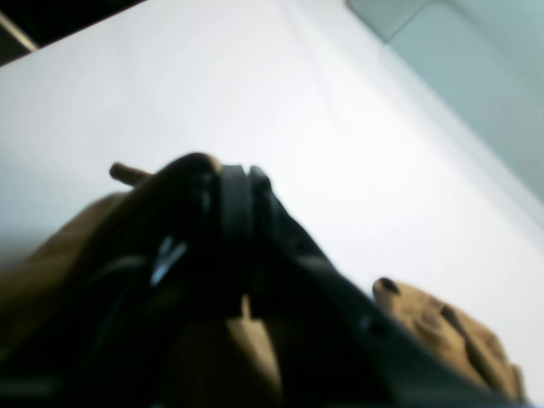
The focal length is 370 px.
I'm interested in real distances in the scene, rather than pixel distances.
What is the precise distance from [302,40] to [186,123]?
0.281 meters

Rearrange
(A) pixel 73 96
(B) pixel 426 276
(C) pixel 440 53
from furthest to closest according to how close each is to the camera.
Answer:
1. (C) pixel 440 53
2. (B) pixel 426 276
3. (A) pixel 73 96

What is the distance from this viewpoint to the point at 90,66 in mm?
343

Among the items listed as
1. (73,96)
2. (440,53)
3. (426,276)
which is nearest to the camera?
(73,96)

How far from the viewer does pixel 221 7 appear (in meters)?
0.498

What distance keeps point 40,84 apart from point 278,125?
25.6 cm

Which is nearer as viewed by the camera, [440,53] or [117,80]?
[117,80]

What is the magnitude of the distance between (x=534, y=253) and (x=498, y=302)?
17.4 centimetres

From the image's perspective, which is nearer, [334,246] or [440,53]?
[334,246]

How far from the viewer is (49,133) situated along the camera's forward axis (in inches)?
11.49

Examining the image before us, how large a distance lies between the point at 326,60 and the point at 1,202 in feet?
1.568

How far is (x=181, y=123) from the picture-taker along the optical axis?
0.370 m

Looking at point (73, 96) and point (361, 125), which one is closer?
point (73, 96)

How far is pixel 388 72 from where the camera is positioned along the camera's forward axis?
25.70 inches

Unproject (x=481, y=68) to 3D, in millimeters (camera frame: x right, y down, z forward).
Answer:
(353, -231, 678)

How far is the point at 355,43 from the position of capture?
0.644 meters

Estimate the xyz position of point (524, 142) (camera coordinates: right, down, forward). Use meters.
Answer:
(0.444, -0.109, 0.712)

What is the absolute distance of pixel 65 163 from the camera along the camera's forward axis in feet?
0.946

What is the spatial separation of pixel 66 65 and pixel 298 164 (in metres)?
0.263

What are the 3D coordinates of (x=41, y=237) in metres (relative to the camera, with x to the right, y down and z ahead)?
(-0.175, 0.025, 0.256)

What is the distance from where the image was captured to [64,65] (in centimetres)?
32.8

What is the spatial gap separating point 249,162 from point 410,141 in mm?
302

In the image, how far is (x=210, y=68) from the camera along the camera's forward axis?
43.0 centimetres
